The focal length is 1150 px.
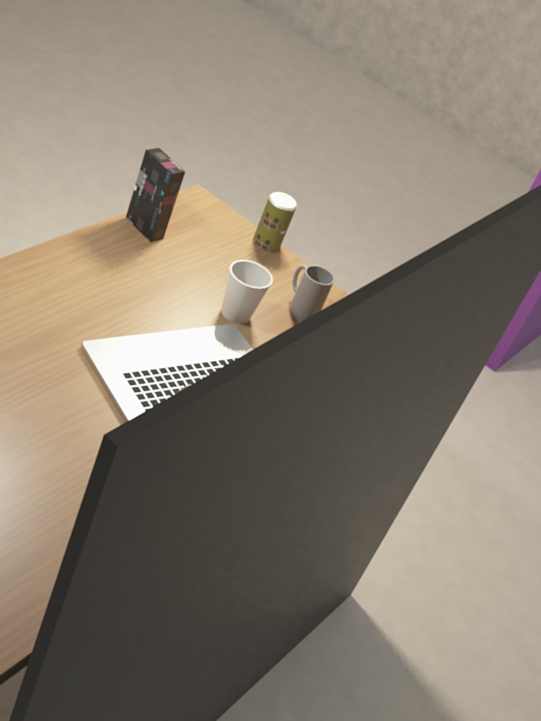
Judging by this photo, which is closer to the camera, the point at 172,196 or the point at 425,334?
the point at 425,334

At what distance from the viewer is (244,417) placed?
141.5cm

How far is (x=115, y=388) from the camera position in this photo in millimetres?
2081

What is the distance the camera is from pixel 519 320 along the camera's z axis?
3.786 metres

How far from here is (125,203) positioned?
396.3 centimetres

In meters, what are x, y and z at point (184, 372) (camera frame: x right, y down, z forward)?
(-0.162, 0.022, 2.178)

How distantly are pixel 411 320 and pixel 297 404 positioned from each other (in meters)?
0.290

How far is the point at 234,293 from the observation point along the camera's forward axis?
232.1 centimetres

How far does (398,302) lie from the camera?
1639 mm

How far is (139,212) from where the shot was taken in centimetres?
248.8

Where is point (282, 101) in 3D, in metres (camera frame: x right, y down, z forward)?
(0.050, -1.119, 4.966)

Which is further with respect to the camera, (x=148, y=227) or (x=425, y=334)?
(x=148, y=227)

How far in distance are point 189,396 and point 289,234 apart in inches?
116.24

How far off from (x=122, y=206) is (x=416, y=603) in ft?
5.712

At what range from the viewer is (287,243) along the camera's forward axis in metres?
4.108

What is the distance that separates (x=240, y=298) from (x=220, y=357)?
0.145m

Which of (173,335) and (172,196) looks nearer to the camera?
(173,335)

